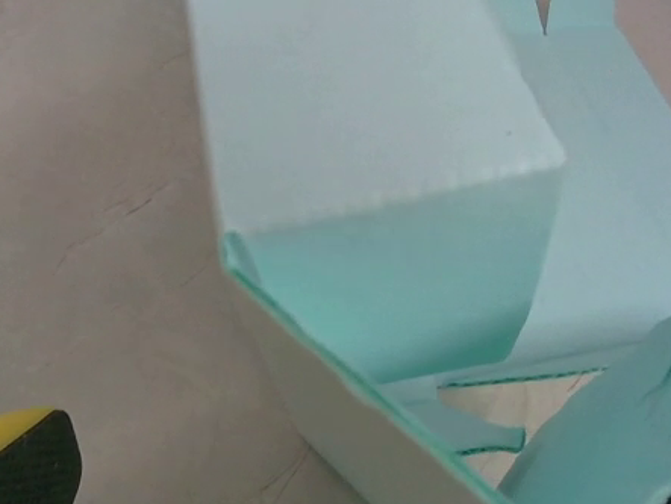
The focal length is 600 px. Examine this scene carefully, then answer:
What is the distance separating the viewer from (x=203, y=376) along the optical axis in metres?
0.15

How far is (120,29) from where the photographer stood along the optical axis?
205 mm

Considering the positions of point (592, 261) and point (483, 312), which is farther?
point (592, 261)

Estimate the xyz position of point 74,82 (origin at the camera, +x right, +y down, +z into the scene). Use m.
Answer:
(-0.084, -0.055, 0.189)

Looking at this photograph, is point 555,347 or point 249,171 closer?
point 249,171

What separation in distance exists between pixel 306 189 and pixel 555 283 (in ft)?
0.49

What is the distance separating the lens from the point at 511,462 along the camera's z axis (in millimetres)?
160

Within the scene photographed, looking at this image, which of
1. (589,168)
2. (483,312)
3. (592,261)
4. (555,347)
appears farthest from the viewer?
(589,168)

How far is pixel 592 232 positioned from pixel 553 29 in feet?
0.38

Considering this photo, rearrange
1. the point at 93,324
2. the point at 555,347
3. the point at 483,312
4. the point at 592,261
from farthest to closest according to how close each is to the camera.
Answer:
1. the point at 592,261
2. the point at 555,347
3. the point at 93,324
4. the point at 483,312

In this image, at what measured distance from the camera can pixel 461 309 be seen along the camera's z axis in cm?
8.9

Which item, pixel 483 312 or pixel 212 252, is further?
pixel 212 252

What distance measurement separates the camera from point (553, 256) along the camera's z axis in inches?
7.96

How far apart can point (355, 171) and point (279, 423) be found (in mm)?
97

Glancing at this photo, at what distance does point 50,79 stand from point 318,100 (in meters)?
0.15

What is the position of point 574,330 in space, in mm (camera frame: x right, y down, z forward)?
(75, 25, 187)

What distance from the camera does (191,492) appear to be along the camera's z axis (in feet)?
0.45

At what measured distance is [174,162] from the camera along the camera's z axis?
7.18 inches

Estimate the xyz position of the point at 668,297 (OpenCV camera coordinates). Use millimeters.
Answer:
(115, 16, 204)

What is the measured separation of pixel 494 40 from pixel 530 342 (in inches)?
4.90

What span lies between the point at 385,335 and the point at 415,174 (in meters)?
0.03

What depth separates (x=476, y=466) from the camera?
6.21 inches

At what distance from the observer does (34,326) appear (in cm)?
14.7
